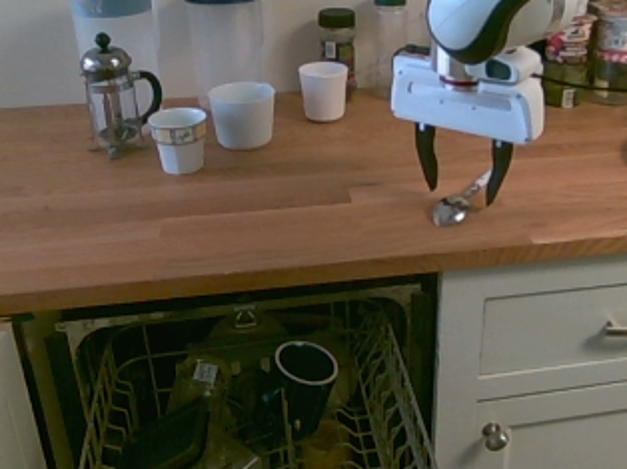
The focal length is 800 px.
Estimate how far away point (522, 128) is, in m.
0.938
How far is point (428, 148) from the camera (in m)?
1.039
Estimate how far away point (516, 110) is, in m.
0.934
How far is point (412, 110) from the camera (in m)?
1.021
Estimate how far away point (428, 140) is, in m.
1.034
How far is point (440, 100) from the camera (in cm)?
99.1
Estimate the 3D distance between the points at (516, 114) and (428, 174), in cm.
16.7
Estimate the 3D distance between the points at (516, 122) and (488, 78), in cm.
6.4
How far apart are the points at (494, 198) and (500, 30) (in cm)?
29.5
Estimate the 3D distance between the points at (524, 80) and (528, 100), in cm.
2.3
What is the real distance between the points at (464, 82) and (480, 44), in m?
0.167
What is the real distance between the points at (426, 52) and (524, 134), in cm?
16.1
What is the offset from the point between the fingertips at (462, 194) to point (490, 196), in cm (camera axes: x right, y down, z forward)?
3.1, 0.2, -3.7
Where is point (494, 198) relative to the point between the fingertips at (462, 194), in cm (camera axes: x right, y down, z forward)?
3.6, 0.5, -3.5
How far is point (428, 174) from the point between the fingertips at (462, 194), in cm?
5.2
